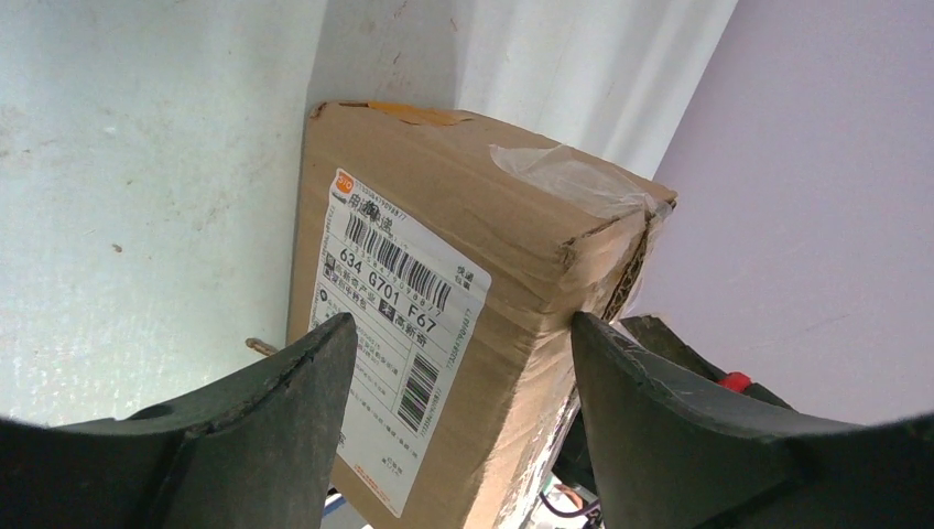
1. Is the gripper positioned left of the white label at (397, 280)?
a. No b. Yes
a
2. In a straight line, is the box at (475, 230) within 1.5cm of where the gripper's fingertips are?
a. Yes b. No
b
